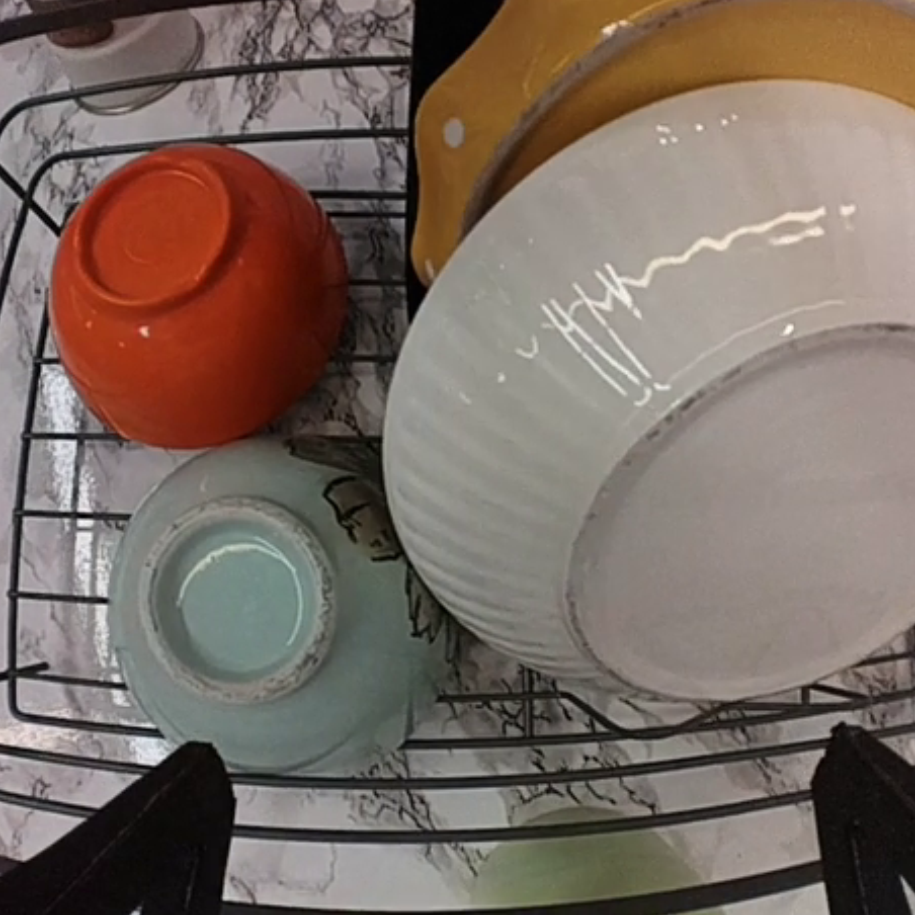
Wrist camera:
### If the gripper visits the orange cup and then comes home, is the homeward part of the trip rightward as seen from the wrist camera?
yes

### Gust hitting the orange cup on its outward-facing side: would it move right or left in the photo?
right

